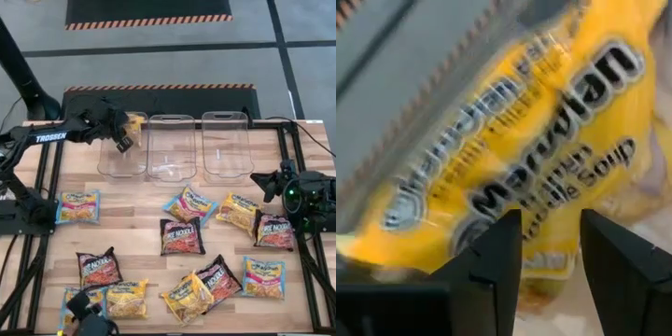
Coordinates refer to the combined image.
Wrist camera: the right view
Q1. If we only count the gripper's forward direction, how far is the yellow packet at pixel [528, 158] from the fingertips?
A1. 0.7cm.

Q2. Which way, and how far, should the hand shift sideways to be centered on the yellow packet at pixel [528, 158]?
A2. Left by 0.8cm.

